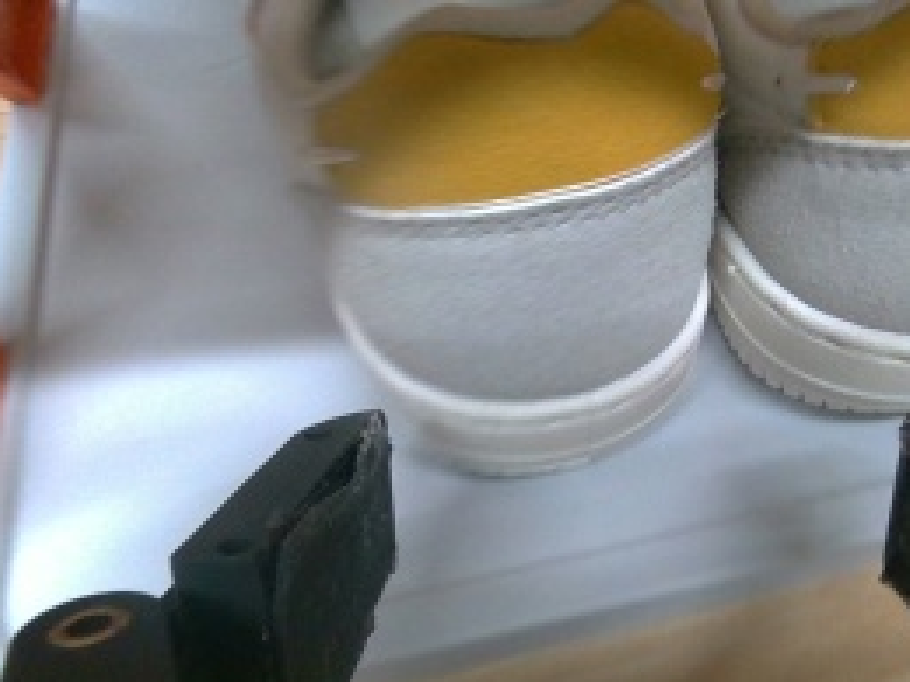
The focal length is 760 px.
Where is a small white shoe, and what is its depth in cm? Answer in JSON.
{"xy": [502, 124], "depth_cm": 8.6}
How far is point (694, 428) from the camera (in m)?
0.136
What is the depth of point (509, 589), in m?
0.120
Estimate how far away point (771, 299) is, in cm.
11.8
